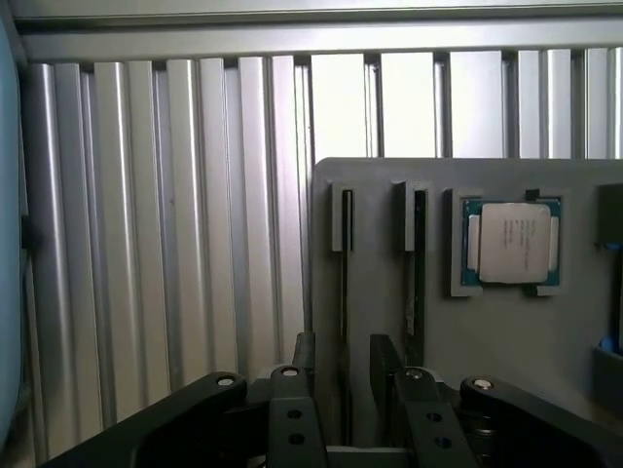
From this vantage point, how far off is the grey parts tray @ 388,179? I need it in mm.
214
Please tell me the depth of the processor @ 514,243 as seen from the camera. I need it in mm.
201
Give an estimate of the distance between point 54,160 and the grey parts tray @ 388,179. I need it in mm.
190
How far is point 541,378 located from the processor @ 514,243? I need it in mm.
85
Give me the range from the camera to the ram @ 346,292. I need it in mm.
212
Work out how far point 541,378 is from the camera's viewpoint. I need it in mm.
219
Depth to point 402,127, please. I need it in mm.
220
